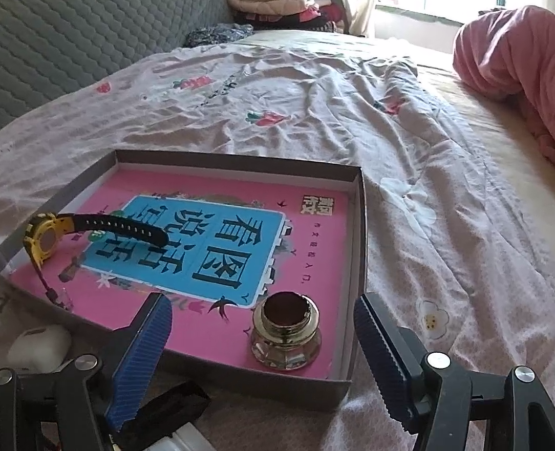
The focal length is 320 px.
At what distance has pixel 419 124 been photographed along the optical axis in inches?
17.16

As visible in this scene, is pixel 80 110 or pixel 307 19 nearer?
pixel 80 110

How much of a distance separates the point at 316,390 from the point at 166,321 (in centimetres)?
8.6

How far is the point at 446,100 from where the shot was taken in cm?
63.6

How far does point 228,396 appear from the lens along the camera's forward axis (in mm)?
167

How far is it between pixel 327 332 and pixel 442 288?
0.10 m

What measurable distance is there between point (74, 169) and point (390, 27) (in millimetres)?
2766

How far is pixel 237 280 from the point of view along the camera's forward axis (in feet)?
0.76

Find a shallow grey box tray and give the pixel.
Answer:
(357,222)

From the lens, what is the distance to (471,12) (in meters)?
2.14

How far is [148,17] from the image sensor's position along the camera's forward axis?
0.96 m

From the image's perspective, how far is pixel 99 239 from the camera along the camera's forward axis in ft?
0.87

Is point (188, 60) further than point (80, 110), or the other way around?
point (188, 60)

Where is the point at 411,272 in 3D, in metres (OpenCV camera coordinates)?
(0.105, 0.037, 0.231)

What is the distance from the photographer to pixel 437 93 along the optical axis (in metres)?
0.67

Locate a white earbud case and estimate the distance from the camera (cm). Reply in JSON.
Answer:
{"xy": [38, 347], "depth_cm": 16.1}

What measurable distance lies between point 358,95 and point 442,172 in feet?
1.02

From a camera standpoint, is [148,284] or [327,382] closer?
[327,382]

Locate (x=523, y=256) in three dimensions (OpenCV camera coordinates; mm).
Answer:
(252, 34, 252)

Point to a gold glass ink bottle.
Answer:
[285,330]
